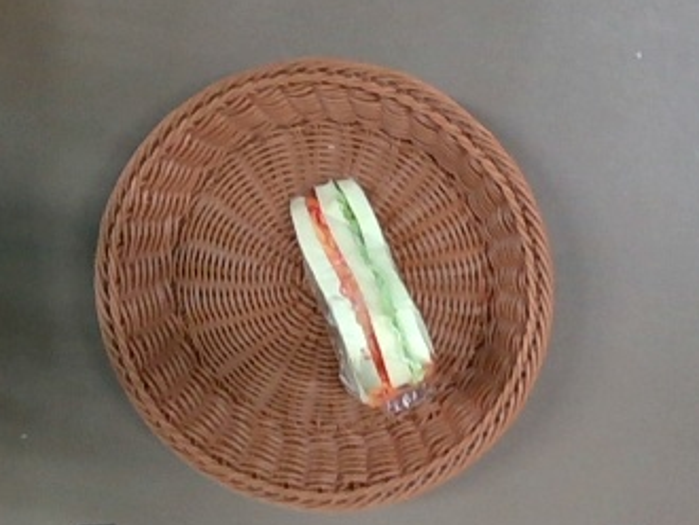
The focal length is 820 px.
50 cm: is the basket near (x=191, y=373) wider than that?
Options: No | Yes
No
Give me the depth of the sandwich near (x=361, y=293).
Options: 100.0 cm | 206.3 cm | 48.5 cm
48.5 cm
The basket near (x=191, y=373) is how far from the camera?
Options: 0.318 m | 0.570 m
0.570 m
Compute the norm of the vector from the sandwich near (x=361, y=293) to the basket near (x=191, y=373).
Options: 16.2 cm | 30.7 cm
16.2 cm
